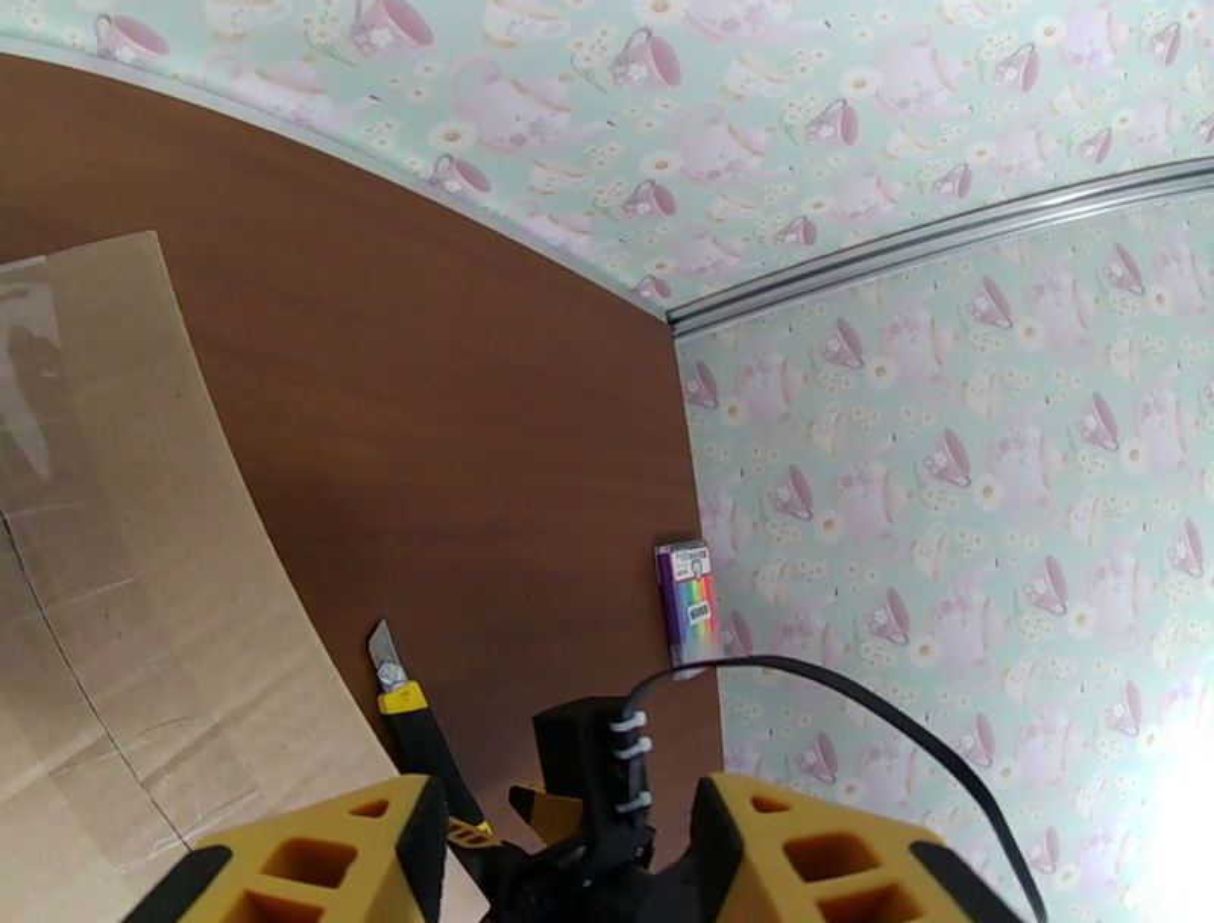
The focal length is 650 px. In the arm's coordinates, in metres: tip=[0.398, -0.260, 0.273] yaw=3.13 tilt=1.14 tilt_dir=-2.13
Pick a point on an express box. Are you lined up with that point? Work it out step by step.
Express box: at (122, 607)
Spot straight below the gripper: (308, 754)
Gap right in the picture: about -0.057 m
Gap up in the picture: about 0.027 m
Picture right, in the arm's axes = (cos(yaw), sin(yaw)) = (cos(3.13), sin(3.13)) = (-1.000, 0.012)
Picture up, in the arm's axes = (-sin(yaw), cos(yaw)) = (-0.012, -1.000)
Move = gap right * picture right + gap up * picture up = -0.057 * (-1.000, 0.012) + 0.027 * (-0.012, -1.000) = (0.057, -0.028) m
Goal = tip + move = (0.398, -0.260) + (0.057, -0.028) = (0.455, -0.288) m
Length of the move = sqrt(0.057^2 + (-0.028)^2) = 0.064 m
Lined up (within 0.02 m)? 0.064 >= 0.02, so no
